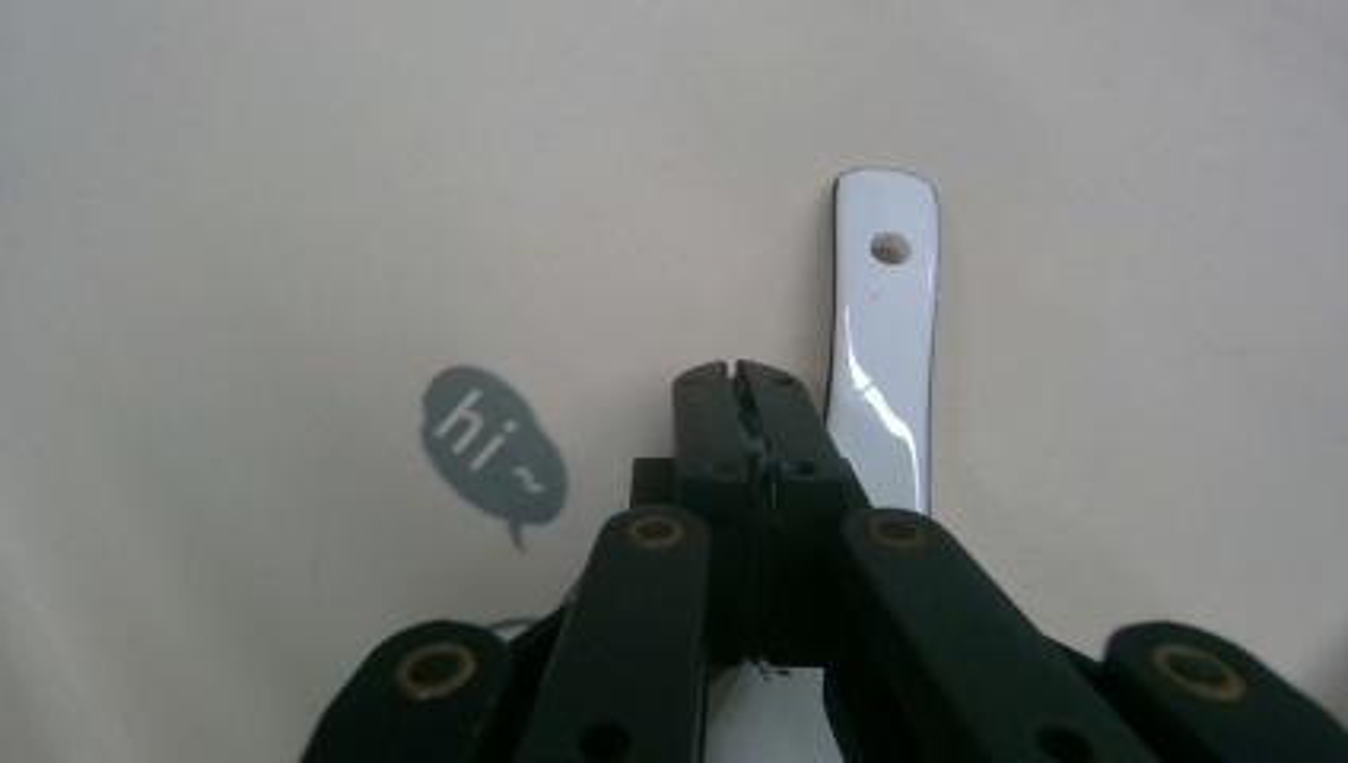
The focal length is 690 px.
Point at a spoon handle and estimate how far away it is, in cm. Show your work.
Position in the image: (888, 338)
Edges: (832, 337), (934, 341)
Span in the image = √((934 - 832)² + (341 - 337)²) = 102 px
Actual span ≈ 1.7 cm
Distance = focal length × actual span / span in the image = 690 × 1.7 / 102 = 11.5 cm
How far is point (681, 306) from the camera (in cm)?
12.3
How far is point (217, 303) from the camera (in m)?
0.130
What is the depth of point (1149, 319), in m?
0.116
